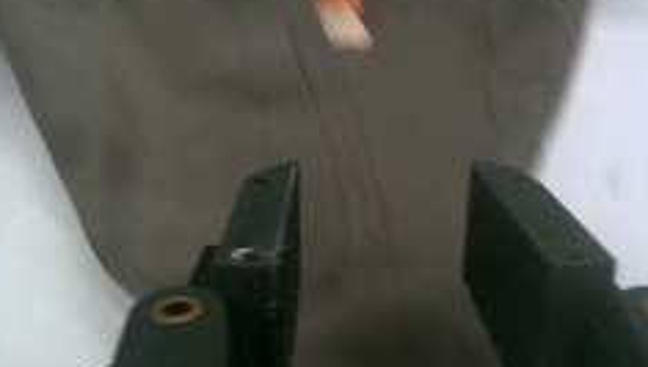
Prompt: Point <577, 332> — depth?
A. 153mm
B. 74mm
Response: B

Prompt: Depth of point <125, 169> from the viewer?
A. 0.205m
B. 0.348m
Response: A

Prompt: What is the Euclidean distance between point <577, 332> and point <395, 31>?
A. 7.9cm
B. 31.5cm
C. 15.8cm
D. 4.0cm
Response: C

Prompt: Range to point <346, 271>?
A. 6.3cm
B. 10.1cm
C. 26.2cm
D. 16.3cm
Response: D

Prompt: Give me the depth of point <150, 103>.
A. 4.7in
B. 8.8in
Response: B

